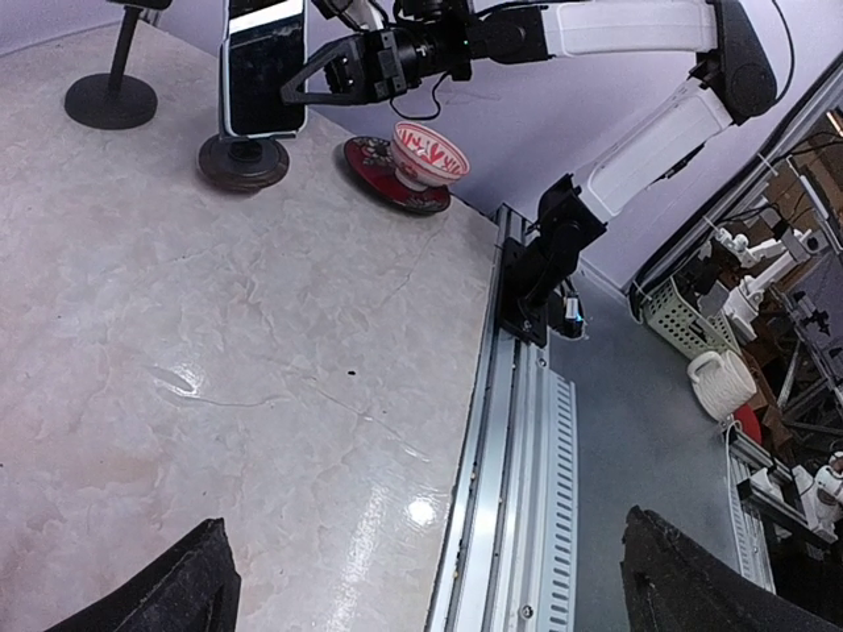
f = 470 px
(1) The phone at (265, 53): how do the jaws need to move on all three axes to get there?
(a) 13.5 centimeters right, 14.1 centimeters down, 34.4 centimeters forward
(b) 13.5 centimeters left, 14.1 centimeters down, 34.4 centimeters forward
(c) 13.5 centimeters right, 14.1 centimeters up, 34.4 centimeters forward
(d) 13.5 centimeters left, 14.1 centimeters up, 34.4 centimeters forward
Solution: (d)
